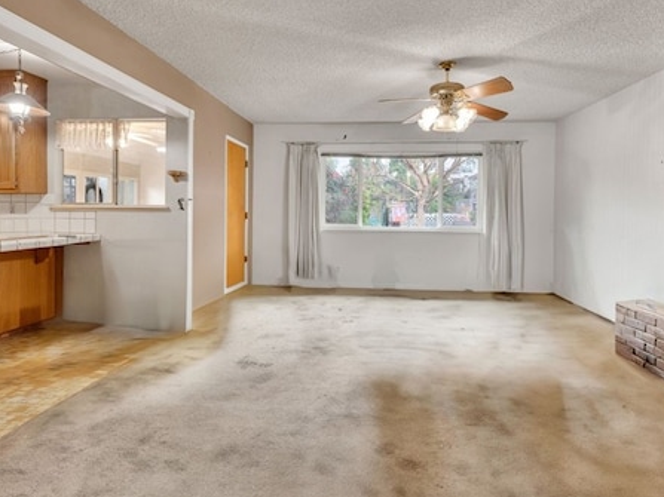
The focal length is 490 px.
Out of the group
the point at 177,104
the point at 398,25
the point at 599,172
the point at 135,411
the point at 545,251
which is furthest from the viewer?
the point at 545,251

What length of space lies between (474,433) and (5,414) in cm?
248

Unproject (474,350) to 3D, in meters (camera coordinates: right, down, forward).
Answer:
(1.14, 0.83, 4.07)

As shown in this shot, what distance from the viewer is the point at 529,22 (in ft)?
11.2

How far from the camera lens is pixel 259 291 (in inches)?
267

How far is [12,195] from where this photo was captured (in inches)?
183

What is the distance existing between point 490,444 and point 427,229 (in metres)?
4.95

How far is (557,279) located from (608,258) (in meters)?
1.45

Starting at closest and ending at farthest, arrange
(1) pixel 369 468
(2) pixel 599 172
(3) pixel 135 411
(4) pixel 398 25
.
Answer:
(1) pixel 369 468, (3) pixel 135 411, (4) pixel 398 25, (2) pixel 599 172

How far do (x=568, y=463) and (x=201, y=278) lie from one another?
13.6 ft

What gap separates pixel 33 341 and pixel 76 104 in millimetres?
2260

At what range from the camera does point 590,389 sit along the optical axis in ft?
10.6

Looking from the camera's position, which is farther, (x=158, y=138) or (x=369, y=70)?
(x=158, y=138)

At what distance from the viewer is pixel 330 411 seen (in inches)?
109

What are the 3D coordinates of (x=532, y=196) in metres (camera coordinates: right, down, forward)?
(2.77, -0.73, 7.03)

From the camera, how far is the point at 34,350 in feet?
12.3

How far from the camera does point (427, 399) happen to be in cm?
297

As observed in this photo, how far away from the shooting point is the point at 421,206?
7.29m

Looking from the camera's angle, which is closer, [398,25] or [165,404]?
[165,404]

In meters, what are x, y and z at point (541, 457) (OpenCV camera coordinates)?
(0.94, 0.95, 2.31)

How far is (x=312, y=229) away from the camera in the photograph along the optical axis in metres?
7.17

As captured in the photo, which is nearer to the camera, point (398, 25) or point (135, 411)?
point (135, 411)

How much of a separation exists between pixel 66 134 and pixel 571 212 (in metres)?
5.95
